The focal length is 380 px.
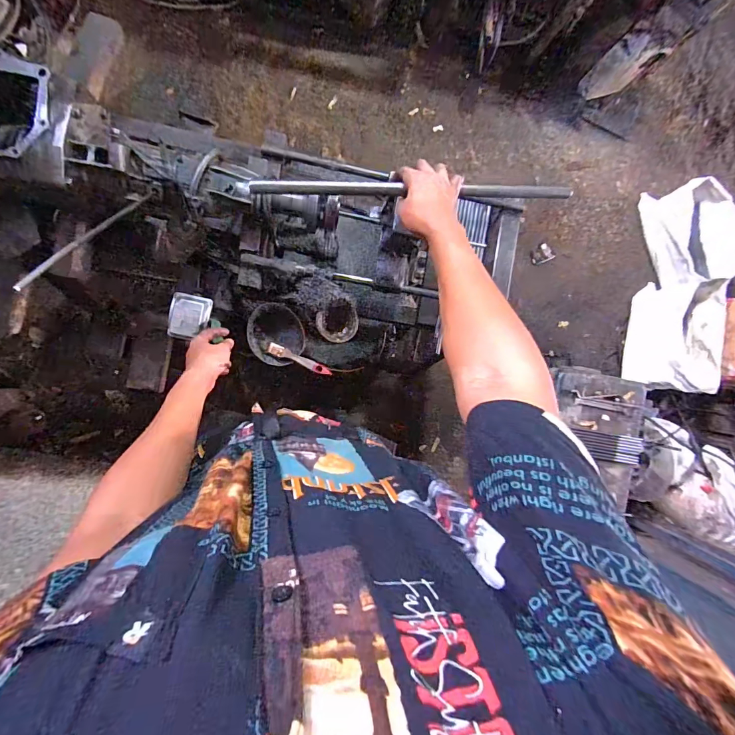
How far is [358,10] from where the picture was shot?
1348mm

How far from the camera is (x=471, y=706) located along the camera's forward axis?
0.17 meters

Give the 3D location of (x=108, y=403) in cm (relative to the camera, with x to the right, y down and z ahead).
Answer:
(-91.2, 12.4, 132.4)

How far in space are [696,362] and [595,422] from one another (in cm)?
53.3

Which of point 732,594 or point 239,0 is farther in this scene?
point 239,0

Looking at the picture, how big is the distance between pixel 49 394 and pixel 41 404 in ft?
0.13

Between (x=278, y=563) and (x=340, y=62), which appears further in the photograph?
(x=340, y=62)

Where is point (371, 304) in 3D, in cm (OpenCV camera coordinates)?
(0.7, -14.2, 85.2)

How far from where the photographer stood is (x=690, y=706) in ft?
0.57

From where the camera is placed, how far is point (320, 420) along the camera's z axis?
2.038 ft

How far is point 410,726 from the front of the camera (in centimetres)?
16.6

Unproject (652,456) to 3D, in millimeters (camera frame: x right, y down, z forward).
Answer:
(1070, 332, 1465)

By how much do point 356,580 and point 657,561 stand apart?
167.8 cm

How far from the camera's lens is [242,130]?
4.546 ft

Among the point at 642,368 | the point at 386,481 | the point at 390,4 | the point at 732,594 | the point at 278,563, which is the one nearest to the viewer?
the point at 278,563

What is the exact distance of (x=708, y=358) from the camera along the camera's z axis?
1376 mm

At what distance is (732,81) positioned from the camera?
177.7 cm

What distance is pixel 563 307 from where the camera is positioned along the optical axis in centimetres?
165.2

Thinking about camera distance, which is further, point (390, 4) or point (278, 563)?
point (390, 4)

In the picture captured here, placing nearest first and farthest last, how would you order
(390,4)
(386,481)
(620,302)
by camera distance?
(386,481) → (390,4) → (620,302)

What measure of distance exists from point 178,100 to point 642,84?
1.75m

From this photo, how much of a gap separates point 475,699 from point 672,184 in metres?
2.22

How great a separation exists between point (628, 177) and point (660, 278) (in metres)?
0.50
